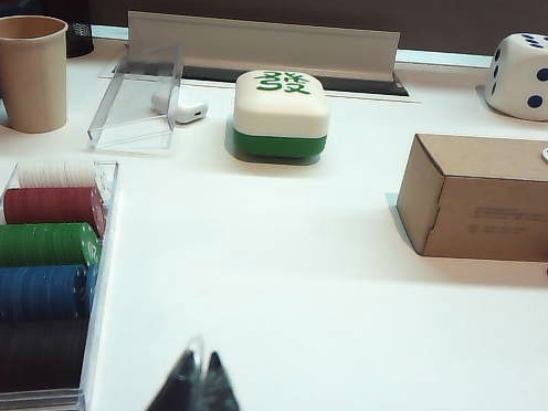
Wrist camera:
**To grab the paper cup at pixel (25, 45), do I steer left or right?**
I'm going with left.

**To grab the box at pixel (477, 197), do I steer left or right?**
I'm going with right.

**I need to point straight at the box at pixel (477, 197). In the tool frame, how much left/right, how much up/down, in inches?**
Shift 6.3 inches right and 3.9 inches down.

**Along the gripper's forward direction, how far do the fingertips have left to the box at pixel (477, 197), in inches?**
8.8 inches or so.

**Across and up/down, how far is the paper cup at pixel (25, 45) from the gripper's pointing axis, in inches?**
Shift 7.2 inches left and 1.4 inches down.

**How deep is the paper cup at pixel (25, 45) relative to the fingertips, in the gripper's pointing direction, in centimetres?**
Approx. 35.9 centimetres.

